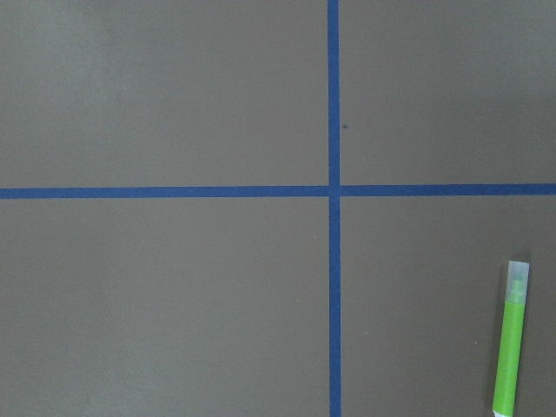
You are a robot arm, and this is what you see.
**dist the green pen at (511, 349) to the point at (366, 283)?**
roughly 134 millimetres

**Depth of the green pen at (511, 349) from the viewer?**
roughly 346 millimetres

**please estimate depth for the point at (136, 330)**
roughly 374 millimetres

